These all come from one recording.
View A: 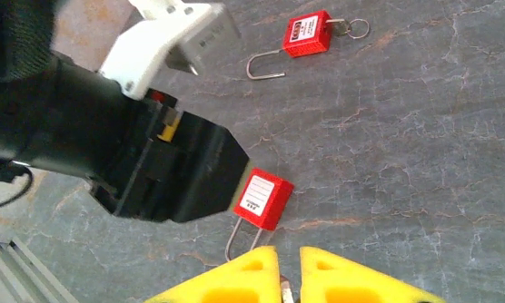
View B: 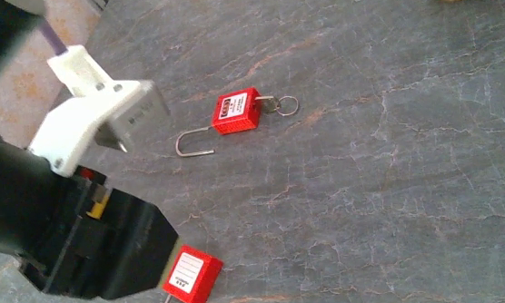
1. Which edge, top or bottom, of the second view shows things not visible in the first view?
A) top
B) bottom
A) top
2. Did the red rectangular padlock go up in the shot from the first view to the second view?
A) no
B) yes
A) no
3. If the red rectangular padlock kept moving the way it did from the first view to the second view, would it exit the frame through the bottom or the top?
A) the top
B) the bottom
B) the bottom
